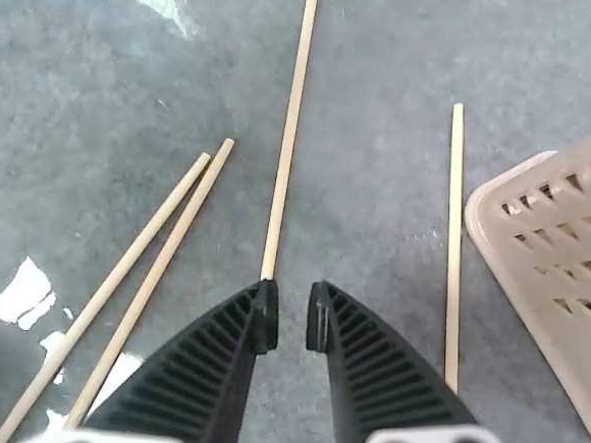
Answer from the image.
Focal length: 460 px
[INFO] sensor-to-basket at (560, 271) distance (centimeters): 18
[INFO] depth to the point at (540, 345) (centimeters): 22
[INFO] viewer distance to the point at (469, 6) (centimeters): 25
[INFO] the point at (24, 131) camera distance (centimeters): 22
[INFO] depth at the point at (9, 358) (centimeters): 21
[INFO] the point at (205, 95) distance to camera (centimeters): 23
